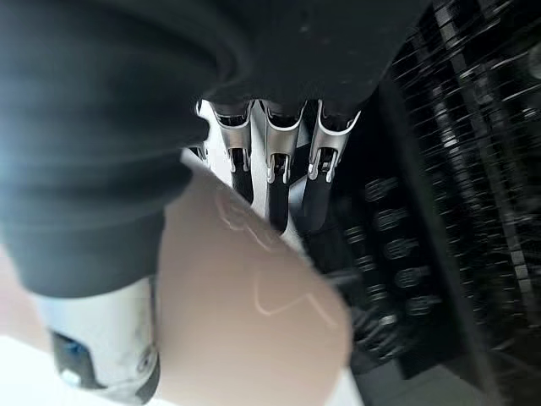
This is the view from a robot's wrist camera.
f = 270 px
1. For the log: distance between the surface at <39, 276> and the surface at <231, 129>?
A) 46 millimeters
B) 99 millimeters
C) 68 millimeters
B
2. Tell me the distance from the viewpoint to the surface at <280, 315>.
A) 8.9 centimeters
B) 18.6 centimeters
A
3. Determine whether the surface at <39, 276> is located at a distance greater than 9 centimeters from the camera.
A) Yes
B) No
B
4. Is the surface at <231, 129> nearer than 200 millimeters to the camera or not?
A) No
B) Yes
B
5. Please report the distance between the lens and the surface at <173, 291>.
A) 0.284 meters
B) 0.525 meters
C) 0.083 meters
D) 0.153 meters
C
